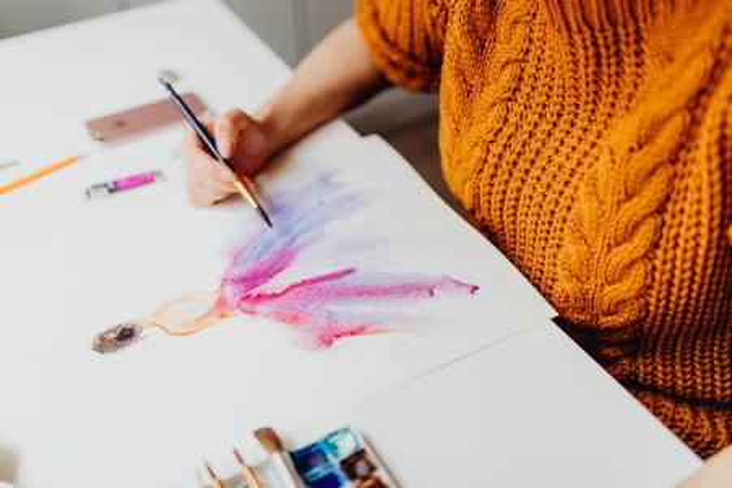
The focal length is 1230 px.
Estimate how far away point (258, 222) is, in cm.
119.7
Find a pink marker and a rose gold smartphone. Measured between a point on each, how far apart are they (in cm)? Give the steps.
Pink marker: at (122, 184), depth ~ 124.8 cm
Rose gold smartphone: at (142, 120), depth ~ 134.8 cm
Gap in the image plane ~ 7.4 cm
Depth gap = 134.8 - 124.8 = 10.0 cm
Total distance = sqrt(gap in the image plane**2 + depth gap**2) = sqrt(7.4**2 + 10.0**2) = 12.4 cm
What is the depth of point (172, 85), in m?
1.41
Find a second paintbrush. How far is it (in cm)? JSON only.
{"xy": [216, 151], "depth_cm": 124.3}
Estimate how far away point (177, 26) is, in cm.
152.6
